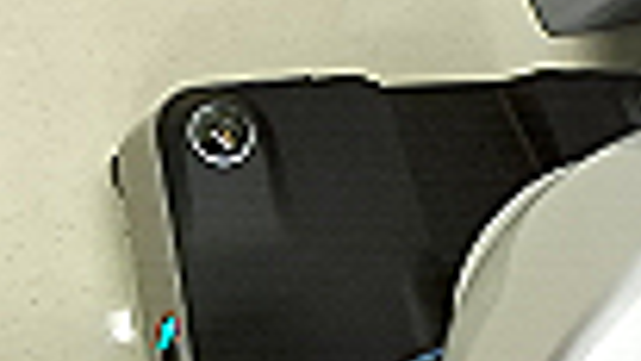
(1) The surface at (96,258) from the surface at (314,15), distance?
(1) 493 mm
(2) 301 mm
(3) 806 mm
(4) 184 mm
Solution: (1) 493 mm
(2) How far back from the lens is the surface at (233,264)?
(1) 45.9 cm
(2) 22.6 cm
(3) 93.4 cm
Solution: (1) 45.9 cm
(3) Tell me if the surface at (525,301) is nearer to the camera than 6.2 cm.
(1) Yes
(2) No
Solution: (2) No
